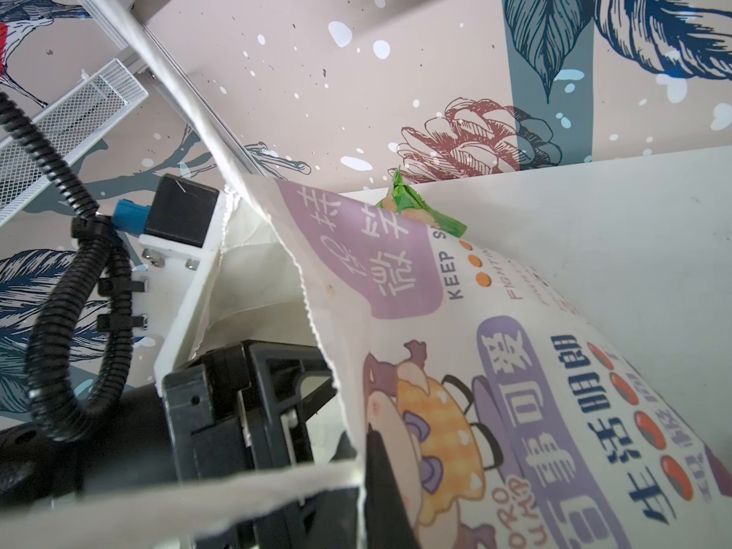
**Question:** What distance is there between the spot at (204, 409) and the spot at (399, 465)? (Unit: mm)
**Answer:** 67 millimetres

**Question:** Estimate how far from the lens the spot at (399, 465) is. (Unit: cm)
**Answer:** 9.2 centimetres

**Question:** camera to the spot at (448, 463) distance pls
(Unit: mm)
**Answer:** 109 millimetres

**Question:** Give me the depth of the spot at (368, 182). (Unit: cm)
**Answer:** 61.3 centimetres

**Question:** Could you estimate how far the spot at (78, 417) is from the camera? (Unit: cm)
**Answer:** 11.0 centimetres

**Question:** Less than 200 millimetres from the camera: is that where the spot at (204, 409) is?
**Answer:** Yes

